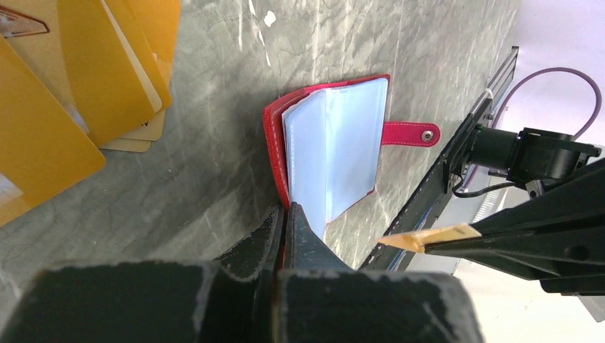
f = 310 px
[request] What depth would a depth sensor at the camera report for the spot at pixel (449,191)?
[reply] The spot at pixel (449,191) sits about 50.3cm away.
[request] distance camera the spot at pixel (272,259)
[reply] The camera is 8.2cm from the spot at pixel (272,259).
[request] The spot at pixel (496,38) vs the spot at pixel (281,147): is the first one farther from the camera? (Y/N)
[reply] Y.
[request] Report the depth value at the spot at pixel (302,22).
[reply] It's roughly 16.4cm from the lens.
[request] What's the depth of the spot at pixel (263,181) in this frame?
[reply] That's 17.7cm.
